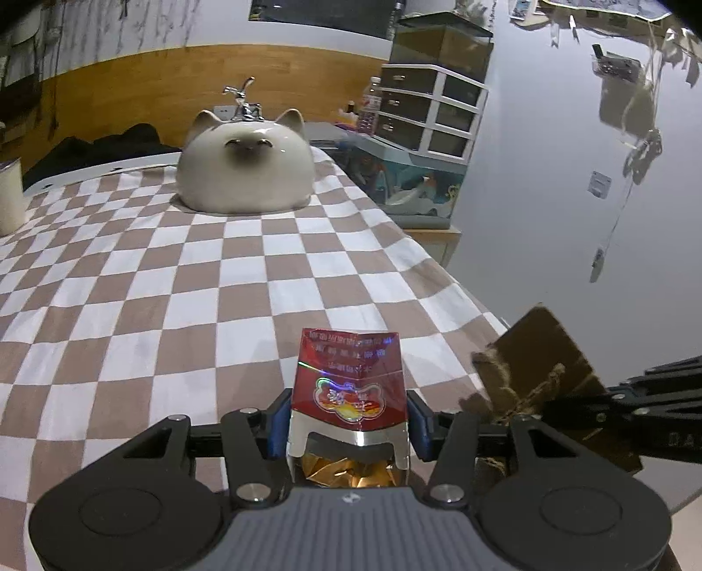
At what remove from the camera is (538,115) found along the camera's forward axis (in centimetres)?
65.5

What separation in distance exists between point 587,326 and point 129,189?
976 millimetres

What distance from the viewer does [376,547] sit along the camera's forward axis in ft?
0.15

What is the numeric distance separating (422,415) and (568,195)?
82.1 centimetres

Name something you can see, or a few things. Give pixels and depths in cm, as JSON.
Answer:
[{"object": "red cigarette pack", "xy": [351, 382], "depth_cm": 13.5}, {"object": "checkered tablecloth", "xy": [184, 281], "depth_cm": 23.5}, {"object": "cat-shaped ceramic basin", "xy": [246, 171], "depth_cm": 31.8}]

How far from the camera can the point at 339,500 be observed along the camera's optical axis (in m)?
0.06

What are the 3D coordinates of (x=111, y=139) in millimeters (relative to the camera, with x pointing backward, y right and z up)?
(-804, -862, 654)

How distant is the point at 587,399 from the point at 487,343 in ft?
0.33

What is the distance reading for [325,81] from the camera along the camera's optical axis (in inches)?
42.39

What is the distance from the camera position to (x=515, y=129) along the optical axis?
2.433 feet

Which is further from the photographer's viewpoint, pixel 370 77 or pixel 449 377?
pixel 370 77

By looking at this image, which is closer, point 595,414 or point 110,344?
point 595,414

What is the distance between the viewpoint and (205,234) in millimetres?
295

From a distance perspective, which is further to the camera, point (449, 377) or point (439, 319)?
point (439, 319)

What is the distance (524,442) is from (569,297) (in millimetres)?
809

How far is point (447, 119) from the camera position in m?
0.82

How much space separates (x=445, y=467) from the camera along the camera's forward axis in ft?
0.23

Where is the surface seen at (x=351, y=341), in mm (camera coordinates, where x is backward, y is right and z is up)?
(-148, 0, -9)
